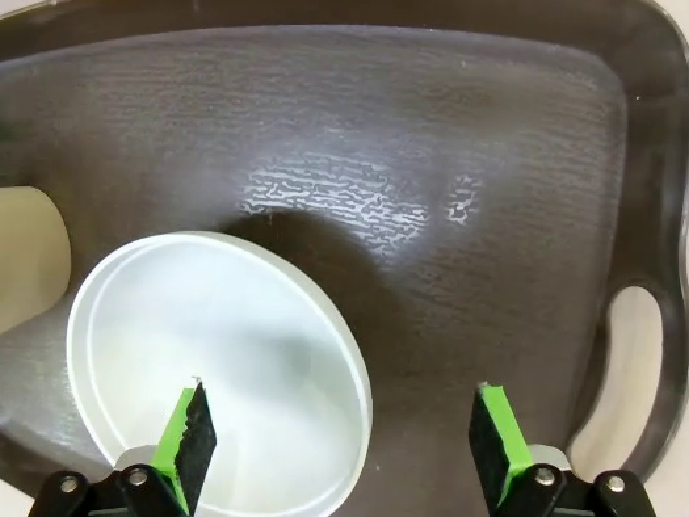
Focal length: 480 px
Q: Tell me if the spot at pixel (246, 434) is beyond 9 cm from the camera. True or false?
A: true
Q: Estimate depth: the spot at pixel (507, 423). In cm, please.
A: roughly 11.0 cm
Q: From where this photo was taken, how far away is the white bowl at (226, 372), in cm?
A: roughly 17.6 cm
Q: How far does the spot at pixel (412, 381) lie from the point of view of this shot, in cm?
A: roughly 18.7 cm
